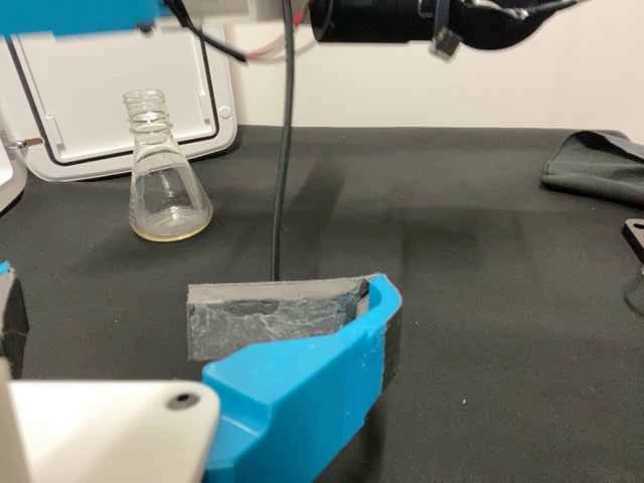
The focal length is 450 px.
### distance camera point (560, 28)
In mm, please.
~590 mm.

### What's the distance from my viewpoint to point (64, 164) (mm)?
~551 mm.

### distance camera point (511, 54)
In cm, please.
~61.5 cm.

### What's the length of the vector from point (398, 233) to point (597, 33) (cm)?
~41.3 cm.

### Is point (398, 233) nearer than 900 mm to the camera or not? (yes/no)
Yes.

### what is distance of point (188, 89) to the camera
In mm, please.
~584 mm.

